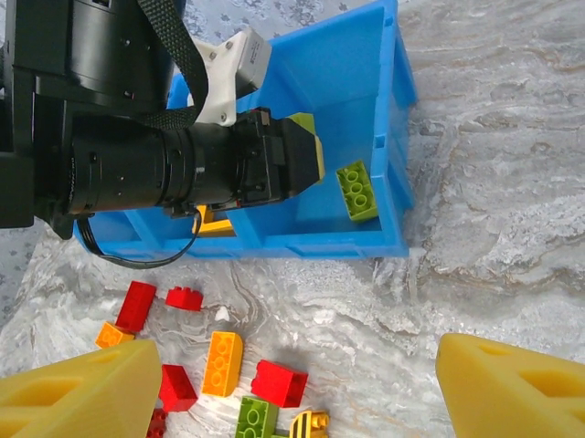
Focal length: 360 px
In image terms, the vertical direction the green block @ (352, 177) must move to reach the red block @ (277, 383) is down.
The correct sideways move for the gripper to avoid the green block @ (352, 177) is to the left.
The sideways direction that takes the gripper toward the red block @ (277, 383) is left.
